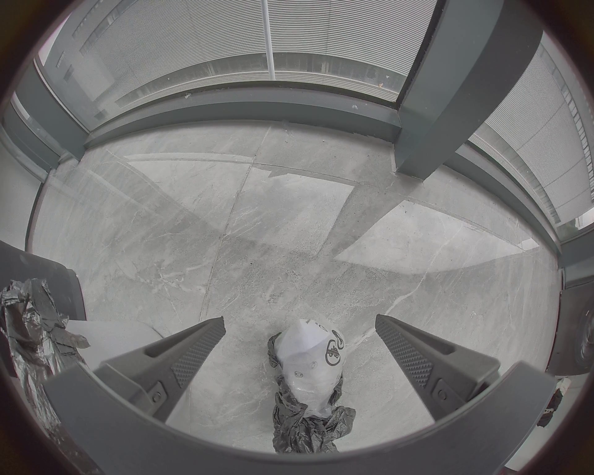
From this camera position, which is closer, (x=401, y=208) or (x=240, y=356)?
(x=240, y=356)

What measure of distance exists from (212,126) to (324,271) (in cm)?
40.8

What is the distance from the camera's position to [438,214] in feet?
0.79

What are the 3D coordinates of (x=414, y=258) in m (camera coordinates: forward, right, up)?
(0.221, 0.191, -0.034)

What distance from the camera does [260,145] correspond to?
286 millimetres

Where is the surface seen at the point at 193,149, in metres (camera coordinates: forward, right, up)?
(0.289, -0.229, 0.194)

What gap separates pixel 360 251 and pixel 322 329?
132 millimetres

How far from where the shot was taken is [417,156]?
0.20 meters

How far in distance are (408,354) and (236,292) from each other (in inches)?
8.30

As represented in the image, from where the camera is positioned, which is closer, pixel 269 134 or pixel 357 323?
pixel 357 323

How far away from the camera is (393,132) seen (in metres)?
0.26

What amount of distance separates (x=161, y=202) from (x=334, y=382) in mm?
389

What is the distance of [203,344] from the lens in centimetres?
6.4

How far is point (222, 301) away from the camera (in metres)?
0.21

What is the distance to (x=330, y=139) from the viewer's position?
290mm

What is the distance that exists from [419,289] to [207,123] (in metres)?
0.56

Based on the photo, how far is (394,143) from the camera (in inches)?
10.81

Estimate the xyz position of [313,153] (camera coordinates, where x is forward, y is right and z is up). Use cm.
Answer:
(27.9, 3.2, 15.8)

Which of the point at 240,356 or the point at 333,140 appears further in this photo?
the point at 333,140

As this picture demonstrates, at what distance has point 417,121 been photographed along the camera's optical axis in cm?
17.9

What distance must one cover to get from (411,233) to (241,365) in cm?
33.6
